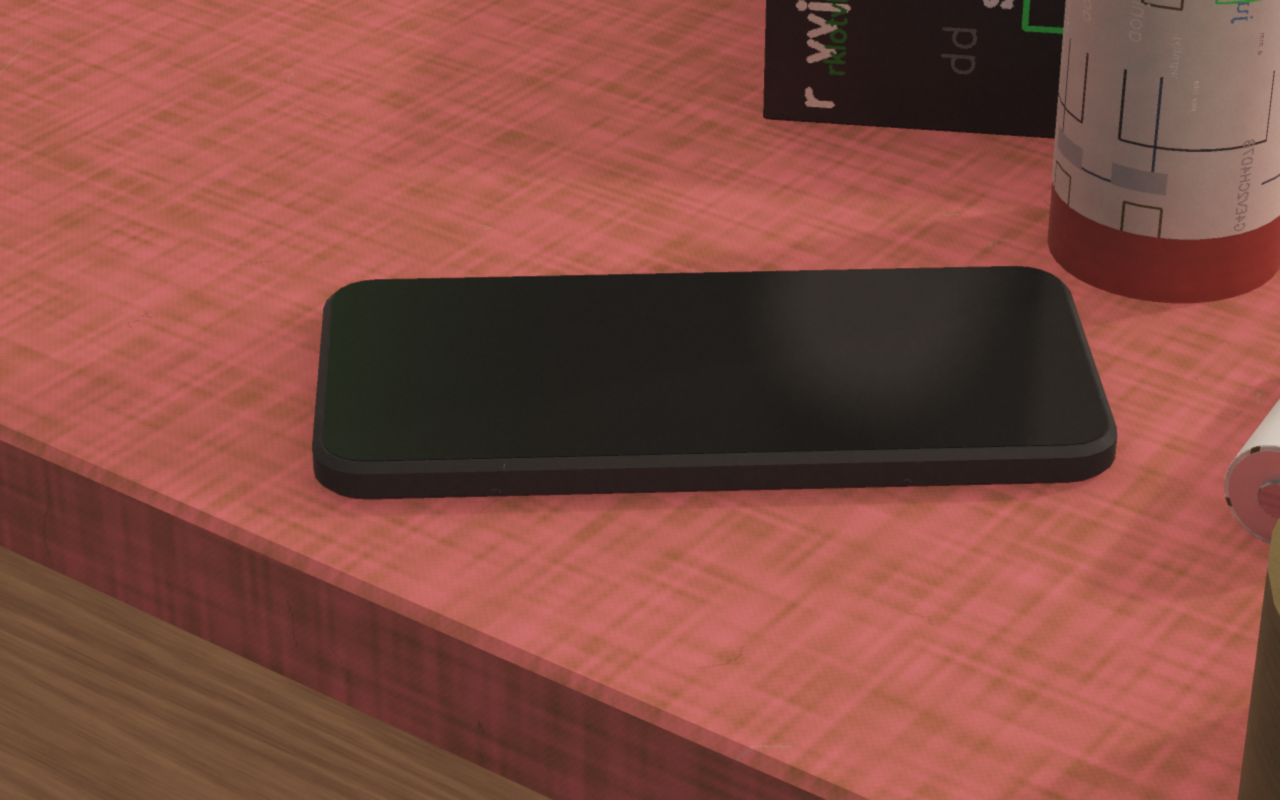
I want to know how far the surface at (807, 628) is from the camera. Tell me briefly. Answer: Roughly 54.1 centimetres from the viewpoint.
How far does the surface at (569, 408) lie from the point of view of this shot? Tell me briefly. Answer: Depth: 58.8 centimetres.
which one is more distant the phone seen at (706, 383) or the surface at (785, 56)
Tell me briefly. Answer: That's the surface at (785, 56).
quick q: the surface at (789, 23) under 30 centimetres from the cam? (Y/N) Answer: N
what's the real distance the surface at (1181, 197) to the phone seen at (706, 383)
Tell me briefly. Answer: Around 10.8 centimetres, point to point.
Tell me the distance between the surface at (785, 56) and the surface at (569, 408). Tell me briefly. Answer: About 14.8 centimetres.
